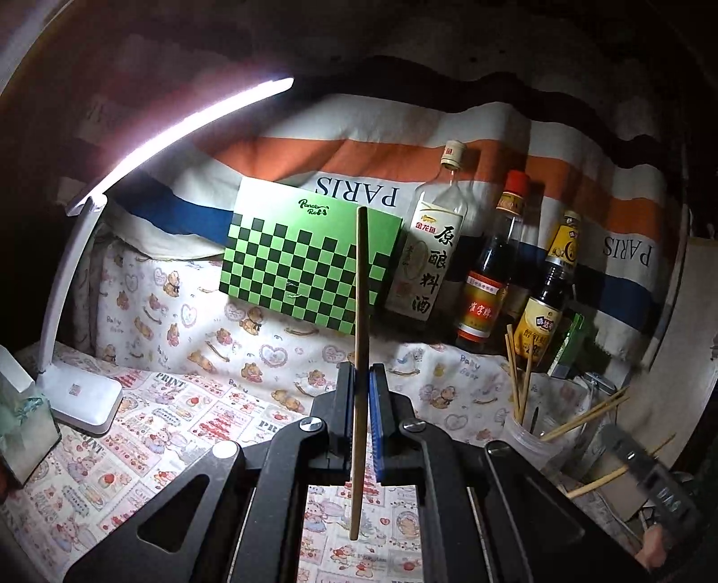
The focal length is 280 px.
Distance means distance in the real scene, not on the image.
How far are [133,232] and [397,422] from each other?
41.2cm

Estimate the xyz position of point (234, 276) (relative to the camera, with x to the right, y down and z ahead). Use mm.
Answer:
(-136, -26, 284)

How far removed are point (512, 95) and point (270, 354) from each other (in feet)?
1.655

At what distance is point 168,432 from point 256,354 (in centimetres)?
15.1

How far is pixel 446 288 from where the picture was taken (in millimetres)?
369

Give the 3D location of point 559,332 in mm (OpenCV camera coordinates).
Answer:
(324, 54, 354)

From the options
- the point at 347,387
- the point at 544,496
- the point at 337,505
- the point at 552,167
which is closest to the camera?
the point at 544,496

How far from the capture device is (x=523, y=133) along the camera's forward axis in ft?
1.005

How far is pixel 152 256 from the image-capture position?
307mm

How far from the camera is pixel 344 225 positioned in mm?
263

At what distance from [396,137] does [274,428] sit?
1.379 feet

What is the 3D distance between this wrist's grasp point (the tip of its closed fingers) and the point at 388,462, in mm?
65

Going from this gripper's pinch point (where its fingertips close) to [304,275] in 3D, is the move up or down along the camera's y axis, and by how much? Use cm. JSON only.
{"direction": "up", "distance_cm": 6.0}

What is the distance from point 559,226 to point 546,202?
4.0 centimetres

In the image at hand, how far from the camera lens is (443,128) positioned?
1.150 ft

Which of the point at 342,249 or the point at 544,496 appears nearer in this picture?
the point at 544,496

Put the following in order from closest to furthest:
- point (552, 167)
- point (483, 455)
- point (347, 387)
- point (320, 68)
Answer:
point (483, 455), point (347, 387), point (320, 68), point (552, 167)

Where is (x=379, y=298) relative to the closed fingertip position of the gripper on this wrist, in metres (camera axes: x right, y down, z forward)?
(0.029, -0.036, 0.217)

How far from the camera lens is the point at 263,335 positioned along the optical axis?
322 mm

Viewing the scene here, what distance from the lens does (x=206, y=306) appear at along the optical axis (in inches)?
12.42

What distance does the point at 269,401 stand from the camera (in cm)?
34.8

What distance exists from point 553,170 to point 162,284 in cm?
58.4

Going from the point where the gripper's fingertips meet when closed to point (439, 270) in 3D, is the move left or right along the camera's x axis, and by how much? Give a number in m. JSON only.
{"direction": "right", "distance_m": 0.101}

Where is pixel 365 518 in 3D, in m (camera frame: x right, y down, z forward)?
(0.009, 0.219, 0.212)

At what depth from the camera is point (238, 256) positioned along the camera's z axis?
27.7 cm

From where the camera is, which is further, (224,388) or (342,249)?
(224,388)
